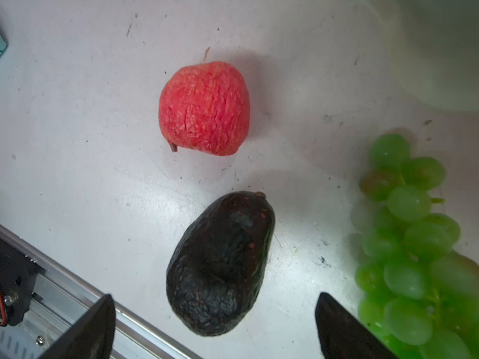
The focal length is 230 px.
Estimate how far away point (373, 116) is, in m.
0.144
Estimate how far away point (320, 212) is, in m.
0.158
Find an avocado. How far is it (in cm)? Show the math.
Pixel: (214, 273)
Edges: (174, 251), (263, 271)
Size in the image = √((263 − 174)² + (271 − 251)²) = 91 px
Actual size ≈ 5.3 cm
Distance from the camera = focal length × actual size ÷ size in the image = 230 × 5.3 ÷ 91 = 13.4 cm
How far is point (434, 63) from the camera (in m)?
0.133
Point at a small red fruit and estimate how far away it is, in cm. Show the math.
Pixel: (205, 97)
Edges: (159, 108), (249, 108)
Size in the image = 249 − 159 = 90 px
Actual size ≈ 5.0 cm
Distance from the camera = focal length × actual size ÷ size in the image = 230 × 5.0 ÷ 90 = 12.8 cm
